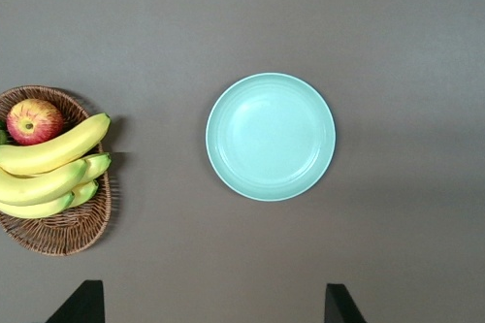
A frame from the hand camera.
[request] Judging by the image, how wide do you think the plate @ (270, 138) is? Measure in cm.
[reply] Somewhere near 19.9 centimeters.
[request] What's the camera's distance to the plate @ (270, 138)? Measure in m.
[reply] 0.598 meters or so.
